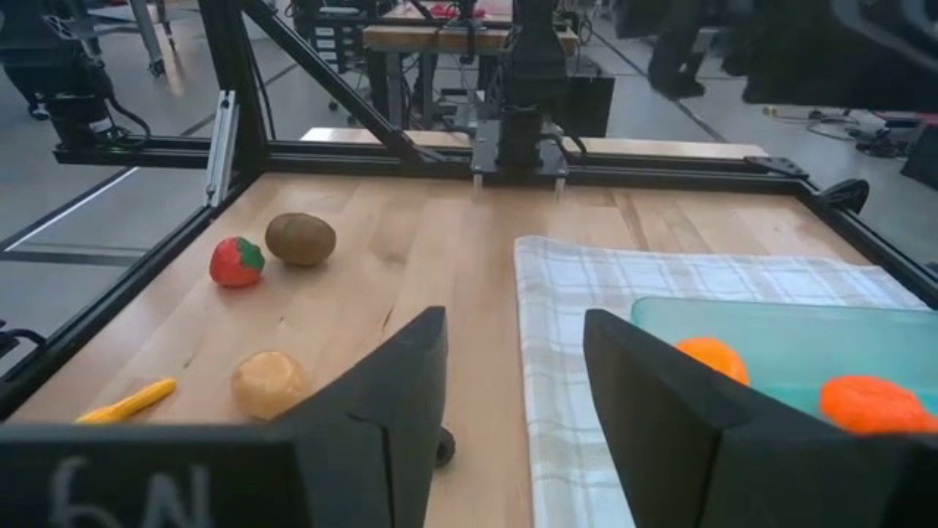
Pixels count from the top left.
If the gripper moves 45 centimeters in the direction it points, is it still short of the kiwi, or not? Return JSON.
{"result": false}

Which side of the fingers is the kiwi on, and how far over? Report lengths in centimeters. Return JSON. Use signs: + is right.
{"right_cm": -16}

